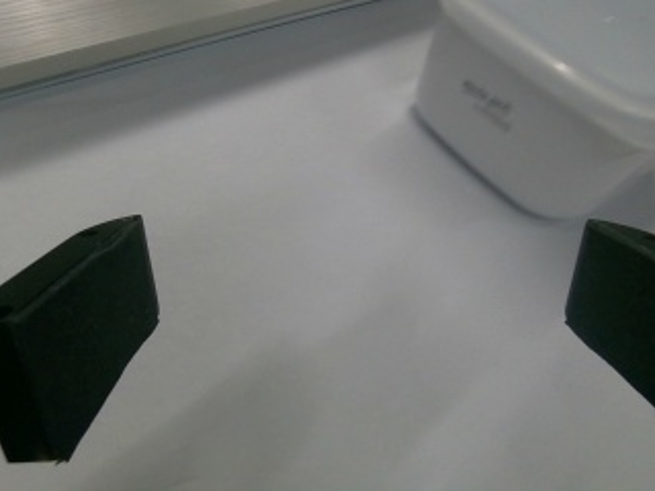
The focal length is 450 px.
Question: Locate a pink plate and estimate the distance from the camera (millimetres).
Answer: I don't see any pink plate in this image.

Question: Now find how far the spot at (x=649, y=295) is from the spot at (x=635, y=97).
Answer: 111 millimetres.

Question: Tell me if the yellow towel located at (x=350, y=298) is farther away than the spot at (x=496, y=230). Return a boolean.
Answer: I can't see the yellow towel here.

Question: I'd like the distance from the camera to the tub located at (x=592, y=97).
Answer: 153 millimetres.

